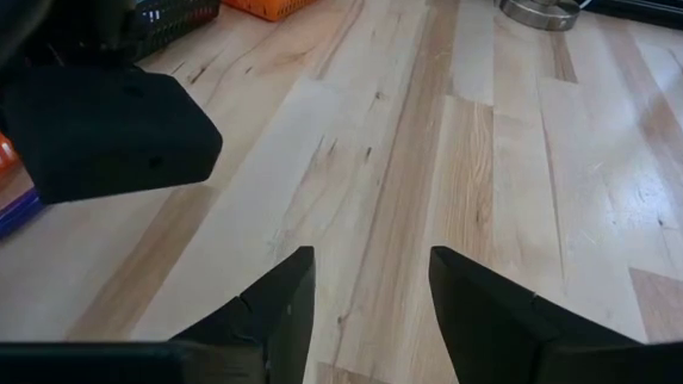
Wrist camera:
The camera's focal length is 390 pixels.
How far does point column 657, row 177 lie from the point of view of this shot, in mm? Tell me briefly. The camera sees point column 657, row 177 at a depth of 308 mm.
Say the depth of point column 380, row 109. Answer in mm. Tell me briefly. The range from the camera to point column 380, row 109 is 329 mm.
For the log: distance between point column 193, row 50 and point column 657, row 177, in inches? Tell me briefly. From point column 193, row 50 to point column 657, row 177 it is 16.2 in.
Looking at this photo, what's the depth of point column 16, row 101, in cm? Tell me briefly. In camera coordinates, point column 16, row 101 has a depth of 11.6 cm.
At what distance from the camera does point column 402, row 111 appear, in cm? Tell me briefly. Point column 402, row 111 has a depth from the camera of 33.1 cm.
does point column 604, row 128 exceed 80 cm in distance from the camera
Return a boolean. false
